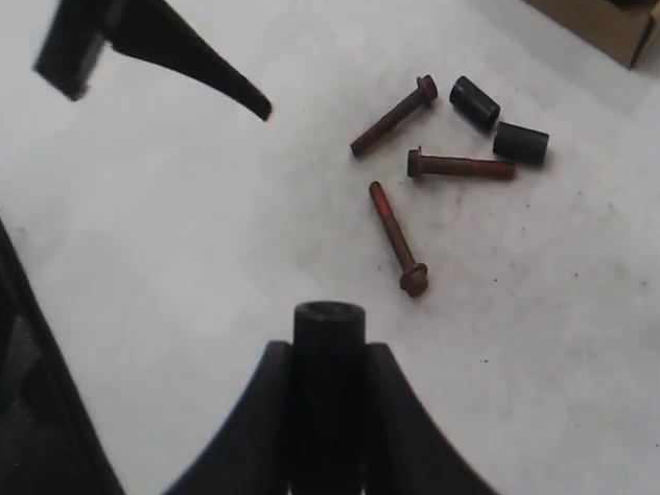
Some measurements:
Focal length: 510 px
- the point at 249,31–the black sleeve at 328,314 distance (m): 0.386
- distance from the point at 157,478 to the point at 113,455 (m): 0.035
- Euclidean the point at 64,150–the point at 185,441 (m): 0.261
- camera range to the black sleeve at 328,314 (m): 0.107
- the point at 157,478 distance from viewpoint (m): 0.327
